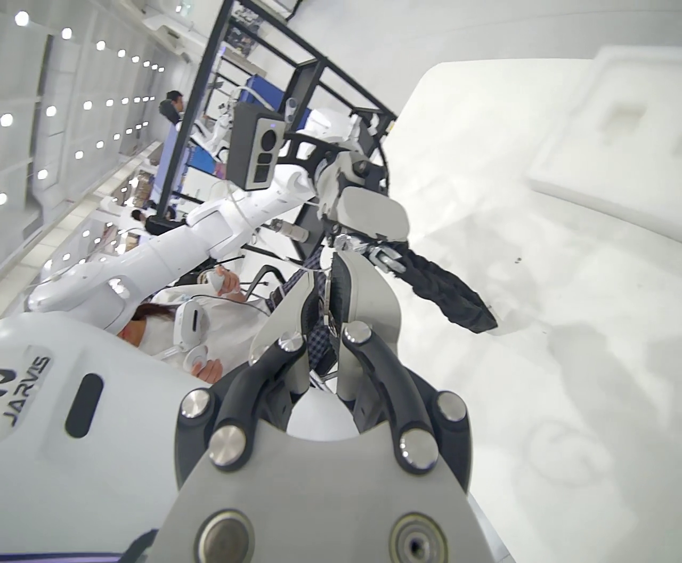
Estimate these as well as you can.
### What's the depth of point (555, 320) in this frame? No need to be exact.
0.3 m

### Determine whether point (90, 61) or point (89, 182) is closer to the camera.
Point (90, 61)

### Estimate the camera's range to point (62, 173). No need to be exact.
4.5 m

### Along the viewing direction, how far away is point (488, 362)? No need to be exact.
0.4 m

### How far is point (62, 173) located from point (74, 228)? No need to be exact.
1.1 m

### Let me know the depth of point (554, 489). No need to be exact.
0.3 m

